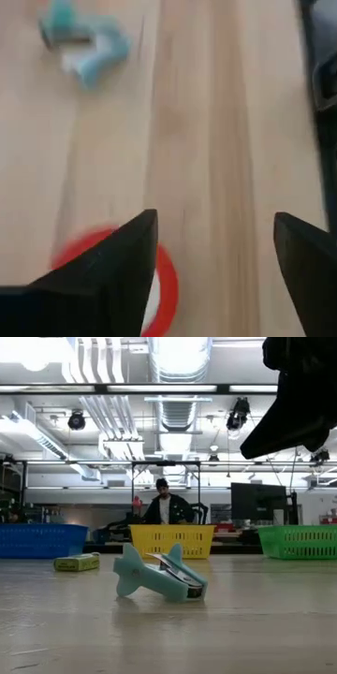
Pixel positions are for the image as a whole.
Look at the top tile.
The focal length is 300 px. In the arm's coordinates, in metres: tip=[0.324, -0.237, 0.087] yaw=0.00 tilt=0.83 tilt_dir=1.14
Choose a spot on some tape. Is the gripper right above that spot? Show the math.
Tape: pixel (163, 287)
Where the gripper would land: (150, 252)
Offset right in the image ≈ 0.000 m
Offset up in the image ≈ -0.019 m
Image right, in the arm's axes = (cos(yaw), sin(yaw)) = (cos(0.00), sin(0.00)) = (1.000, 0.000)
Image up, in the arm's axes = (-sin(yaw), cos(yaw)) = (0.000, 1.000)
Move = offset right × image right + offset up × image up = 0.000 × (1.000, 0.000) + (-0.019) × (0.000, 1.000) = (0.000, -0.019) m
New position = tip + move = (0.324, -0.237) + (0.000, -0.019) = (0.324, -0.256) m
Length of the move = √(0.000² + (-0.019)²) = 0.019 m
Lined up (within 0.02 m)? 0.019 < 0.02, so yes
